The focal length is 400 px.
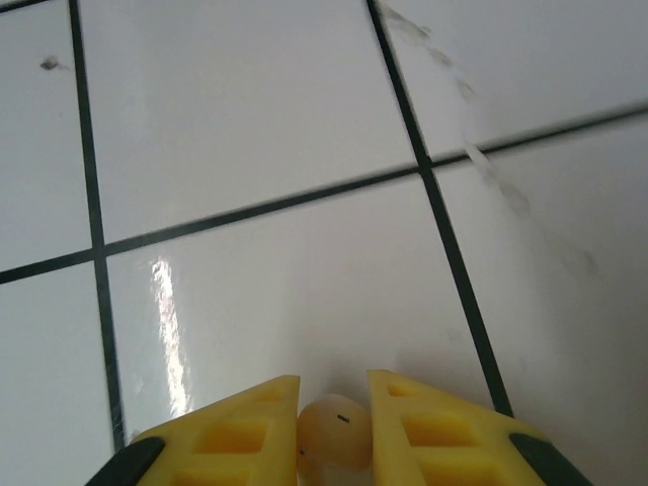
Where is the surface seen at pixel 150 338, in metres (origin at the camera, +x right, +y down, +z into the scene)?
(-0.049, 0.026, 0.112)

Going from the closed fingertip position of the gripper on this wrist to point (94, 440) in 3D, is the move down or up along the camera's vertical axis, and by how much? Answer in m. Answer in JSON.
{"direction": "down", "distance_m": 0.018}

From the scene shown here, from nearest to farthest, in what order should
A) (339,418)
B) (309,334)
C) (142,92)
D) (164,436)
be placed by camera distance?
(164,436)
(339,418)
(309,334)
(142,92)

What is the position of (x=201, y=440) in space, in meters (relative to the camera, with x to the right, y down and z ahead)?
(-0.020, 0.033, 0.067)

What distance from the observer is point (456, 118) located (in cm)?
11.8

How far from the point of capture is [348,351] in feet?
0.349

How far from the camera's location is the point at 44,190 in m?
0.126

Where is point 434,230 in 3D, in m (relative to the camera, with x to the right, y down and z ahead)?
(0.031, -0.005, 0.111)

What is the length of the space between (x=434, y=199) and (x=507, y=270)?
27 millimetres

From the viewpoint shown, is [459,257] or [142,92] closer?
[459,257]

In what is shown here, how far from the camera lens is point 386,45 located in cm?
12.6

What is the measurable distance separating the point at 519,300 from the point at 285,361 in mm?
64

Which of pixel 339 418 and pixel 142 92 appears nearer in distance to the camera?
pixel 339 418

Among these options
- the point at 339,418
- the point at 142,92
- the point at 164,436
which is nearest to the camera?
the point at 164,436

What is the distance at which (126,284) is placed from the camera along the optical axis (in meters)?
0.116

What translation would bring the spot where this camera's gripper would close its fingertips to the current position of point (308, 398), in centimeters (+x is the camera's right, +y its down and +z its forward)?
(-0.6, 0.5, 1.2)

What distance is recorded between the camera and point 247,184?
0.119 meters

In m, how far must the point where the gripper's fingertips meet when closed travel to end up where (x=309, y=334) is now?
0.020

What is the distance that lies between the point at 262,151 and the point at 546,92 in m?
0.086

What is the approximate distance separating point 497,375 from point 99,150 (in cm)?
13.5

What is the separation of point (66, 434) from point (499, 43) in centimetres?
17.0

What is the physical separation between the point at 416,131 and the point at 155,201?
0.081 m

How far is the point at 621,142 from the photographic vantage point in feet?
0.367

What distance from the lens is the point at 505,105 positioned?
0.385 ft

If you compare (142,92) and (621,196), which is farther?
(142,92)

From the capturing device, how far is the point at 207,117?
0.126 m

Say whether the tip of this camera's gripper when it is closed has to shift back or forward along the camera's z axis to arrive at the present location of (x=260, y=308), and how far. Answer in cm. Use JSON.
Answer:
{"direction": "forward", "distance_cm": 1.8}
